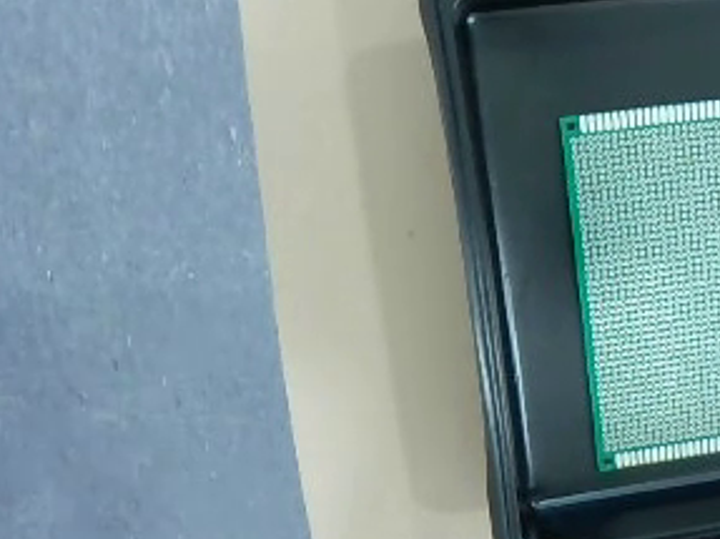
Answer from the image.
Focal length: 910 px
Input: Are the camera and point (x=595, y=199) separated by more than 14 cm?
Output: Yep.
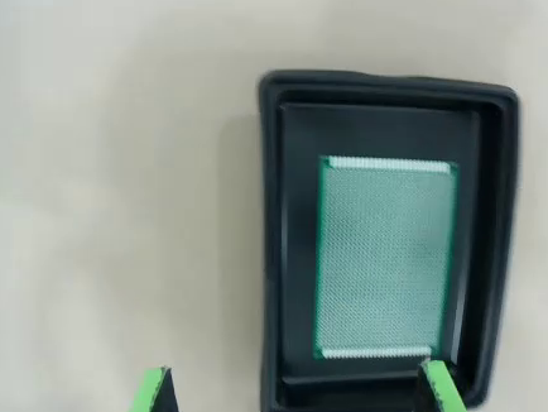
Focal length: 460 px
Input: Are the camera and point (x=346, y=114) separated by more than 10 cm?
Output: Yep.
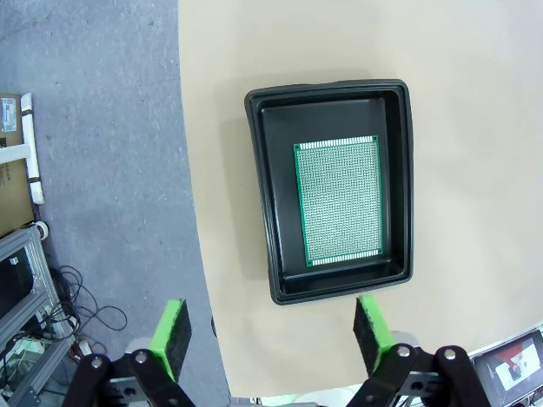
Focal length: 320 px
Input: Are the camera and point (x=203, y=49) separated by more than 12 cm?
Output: Yep.
